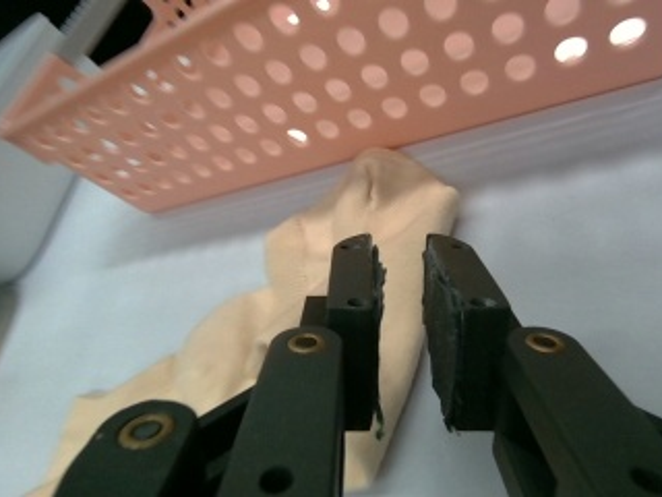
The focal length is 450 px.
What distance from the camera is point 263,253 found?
0.188 metres

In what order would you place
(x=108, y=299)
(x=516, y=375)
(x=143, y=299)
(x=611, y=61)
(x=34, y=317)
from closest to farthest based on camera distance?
(x=516, y=375)
(x=611, y=61)
(x=143, y=299)
(x=108, y=299)
(x=34, y=317)

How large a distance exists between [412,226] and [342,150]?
2.56 inches

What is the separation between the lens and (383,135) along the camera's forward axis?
0.178 meters

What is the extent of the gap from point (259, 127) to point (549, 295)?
127mm

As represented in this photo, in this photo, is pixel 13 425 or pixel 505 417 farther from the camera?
pixel 13 425

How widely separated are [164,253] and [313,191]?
9.7 cm

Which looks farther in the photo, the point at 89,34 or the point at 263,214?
the point at 89,34

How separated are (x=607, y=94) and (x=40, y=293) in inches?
13.31

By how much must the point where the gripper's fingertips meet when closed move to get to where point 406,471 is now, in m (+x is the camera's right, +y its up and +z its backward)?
(0.003, -0.052, -0.006)

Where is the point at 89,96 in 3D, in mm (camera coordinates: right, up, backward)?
(-96, 61, -186)

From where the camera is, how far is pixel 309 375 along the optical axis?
2.38 inches

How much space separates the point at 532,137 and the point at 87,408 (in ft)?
0.710

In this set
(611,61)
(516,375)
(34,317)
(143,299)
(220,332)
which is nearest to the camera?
(516,375)

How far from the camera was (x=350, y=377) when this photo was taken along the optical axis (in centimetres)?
7.5

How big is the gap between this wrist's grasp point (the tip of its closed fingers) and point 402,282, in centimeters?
1.7

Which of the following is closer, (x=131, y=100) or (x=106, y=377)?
(x=131, y=100)

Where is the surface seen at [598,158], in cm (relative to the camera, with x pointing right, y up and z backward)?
(8.3, 2.8, -13.3)

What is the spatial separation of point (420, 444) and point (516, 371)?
6.7 cm

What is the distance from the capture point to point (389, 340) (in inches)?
4.70

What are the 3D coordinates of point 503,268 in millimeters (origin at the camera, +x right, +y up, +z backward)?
(52, -6, -133)

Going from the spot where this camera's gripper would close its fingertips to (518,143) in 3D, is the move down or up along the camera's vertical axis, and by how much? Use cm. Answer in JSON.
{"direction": "up", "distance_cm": 4.3}

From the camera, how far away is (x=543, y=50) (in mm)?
132

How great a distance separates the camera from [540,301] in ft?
0.399

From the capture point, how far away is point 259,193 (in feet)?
0.739

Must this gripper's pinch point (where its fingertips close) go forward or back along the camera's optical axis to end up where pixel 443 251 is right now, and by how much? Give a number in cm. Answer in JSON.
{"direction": "back", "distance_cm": 2.1}

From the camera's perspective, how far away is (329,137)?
18.4 centimetres
